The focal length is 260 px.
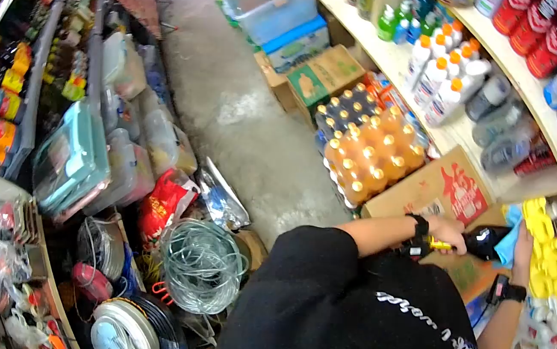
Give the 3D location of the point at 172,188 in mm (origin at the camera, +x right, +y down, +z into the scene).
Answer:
(-502, 73, 1175)

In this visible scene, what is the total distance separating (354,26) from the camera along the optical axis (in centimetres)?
81.6

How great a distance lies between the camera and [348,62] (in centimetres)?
101.2

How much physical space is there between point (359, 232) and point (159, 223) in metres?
1.07

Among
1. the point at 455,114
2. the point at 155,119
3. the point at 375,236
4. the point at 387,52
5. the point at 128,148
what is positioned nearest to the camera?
the point at 375,236

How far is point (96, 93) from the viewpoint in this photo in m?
0.93

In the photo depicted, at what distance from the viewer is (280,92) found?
133.6cm

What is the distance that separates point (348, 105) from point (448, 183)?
20.10 inches

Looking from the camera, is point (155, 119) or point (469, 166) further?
point (155, 119)

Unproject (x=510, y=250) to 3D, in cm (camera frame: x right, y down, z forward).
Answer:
(50.0, 18.6, 38.7)

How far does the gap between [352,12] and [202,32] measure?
1.31 metres

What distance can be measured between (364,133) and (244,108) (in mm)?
990

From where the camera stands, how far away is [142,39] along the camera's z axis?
6.880ft

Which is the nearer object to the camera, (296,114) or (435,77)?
(435,77)

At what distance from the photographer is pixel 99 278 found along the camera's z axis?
78.2cm

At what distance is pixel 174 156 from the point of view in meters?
1.24

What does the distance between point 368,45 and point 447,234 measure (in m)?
0.68

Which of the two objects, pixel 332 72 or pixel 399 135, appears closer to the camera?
pixel 399 135

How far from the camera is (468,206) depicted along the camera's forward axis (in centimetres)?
52.3

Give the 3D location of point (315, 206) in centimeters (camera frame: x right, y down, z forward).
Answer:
(19.6, 17.4, 140.2)

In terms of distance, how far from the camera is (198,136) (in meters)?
1.63

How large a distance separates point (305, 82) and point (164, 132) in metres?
0.78

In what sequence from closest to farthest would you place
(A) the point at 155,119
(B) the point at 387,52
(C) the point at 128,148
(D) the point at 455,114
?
(D) the point at 455,114 < (B) the point at 387,52 < (C) the point at 128,148 < (A) the point at 155,119
